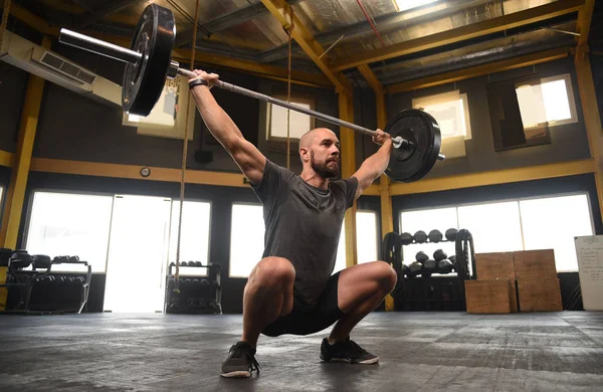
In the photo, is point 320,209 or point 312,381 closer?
point 312,381

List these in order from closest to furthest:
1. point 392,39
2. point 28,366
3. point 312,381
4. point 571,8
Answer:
point 312,381, point 28,366, point 571,8, point 392,39

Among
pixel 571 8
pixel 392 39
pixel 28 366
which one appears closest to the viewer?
pixel 28 366

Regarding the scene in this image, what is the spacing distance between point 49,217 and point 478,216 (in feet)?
22.7

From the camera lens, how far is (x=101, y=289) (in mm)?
6293

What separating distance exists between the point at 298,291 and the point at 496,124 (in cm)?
698

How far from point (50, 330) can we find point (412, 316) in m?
3.98

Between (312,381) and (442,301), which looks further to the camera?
(442,301)

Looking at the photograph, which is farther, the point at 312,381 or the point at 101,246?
the point at 101,246

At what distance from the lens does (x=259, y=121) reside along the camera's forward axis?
7.31 metres

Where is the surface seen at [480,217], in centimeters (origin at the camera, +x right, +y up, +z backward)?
(309, -37, -715)

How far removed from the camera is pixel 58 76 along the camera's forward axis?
5.80 meters

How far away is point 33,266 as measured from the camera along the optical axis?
5.31m

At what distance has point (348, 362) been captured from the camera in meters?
1.39

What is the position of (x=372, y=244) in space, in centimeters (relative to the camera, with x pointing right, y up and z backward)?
(130, -90, -765)

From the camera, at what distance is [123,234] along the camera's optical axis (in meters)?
6.50

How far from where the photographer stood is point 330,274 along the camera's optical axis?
4.63 feet

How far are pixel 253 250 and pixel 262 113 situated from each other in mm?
2426

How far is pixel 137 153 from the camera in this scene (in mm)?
6684

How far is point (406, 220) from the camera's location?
779cm

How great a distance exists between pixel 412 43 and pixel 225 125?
19.7 feet

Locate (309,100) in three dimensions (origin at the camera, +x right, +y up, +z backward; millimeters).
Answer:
(144, 1837, -7953)

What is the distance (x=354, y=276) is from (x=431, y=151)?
3.81 ft
